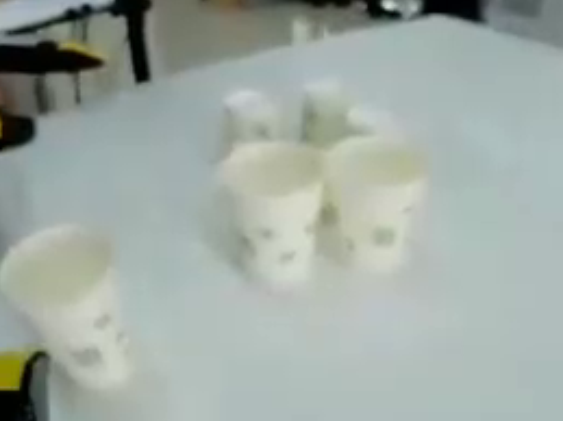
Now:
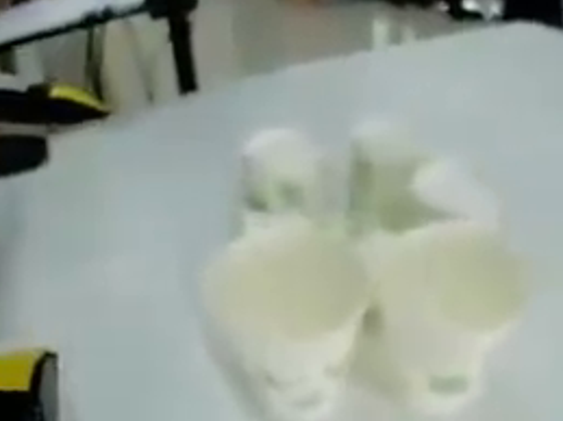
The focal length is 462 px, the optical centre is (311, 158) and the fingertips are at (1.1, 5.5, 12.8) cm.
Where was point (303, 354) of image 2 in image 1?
[289, 211]
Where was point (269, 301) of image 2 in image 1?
[263, 181]
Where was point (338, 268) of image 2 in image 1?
[306, 163]
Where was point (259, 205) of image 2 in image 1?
[240, 137]
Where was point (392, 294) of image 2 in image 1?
[343, 189]
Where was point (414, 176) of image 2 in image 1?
[352, 114]
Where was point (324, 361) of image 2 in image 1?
[302, 222]
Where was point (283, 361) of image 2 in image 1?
[275, 218]
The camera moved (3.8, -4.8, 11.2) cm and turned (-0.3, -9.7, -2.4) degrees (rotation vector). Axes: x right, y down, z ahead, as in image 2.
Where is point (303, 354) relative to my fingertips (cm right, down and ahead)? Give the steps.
Same point in image 1: (289, 211)
Lens distortion: too large to triangulate
Depth by eye ≈ 17.7 cm
Right of the camera ≈ -0.3 cm
Down from the camera ≈ 8.1 cm
From the fingertips = (right, down, depth) - fingertips = (-0.3, 8.1, 17.7) - (1.1, 5.5, 12.8) = (-1.4, 2.6, 4.9) cm
Would closing now pinch that exact spot? no
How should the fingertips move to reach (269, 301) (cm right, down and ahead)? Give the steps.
Same point in image 1: (263, 181)
Lens distortion: small
Without the rotation = (263, 181) rotated by (0.3, 9.7, 2.4) degrees = (341, 178)
Parallax in y = 178 - 301 = -123 px
Pixels from centre = 178 - 158 = 20 px
Depth = (focal length × move down - pixels from centre × move ahead) / parallax = (462 × (-4.8) - 20 × 11.2) / (-123) = (-2217.6 - 224) / (-123) = -2441.6 / (-123) = 19.9 cm
Right of the camera ≈ -1.9 cm
Down from the camera ≈ 6.4 cm
From the fingertips = (right, down, depth) - fingertips = (-1.9, 6.4, 19.9) - (1.1, 5.5, 12.8) = (-3.0, 0.9, 7.1) cm
Would closing now pinch that exact spot? no
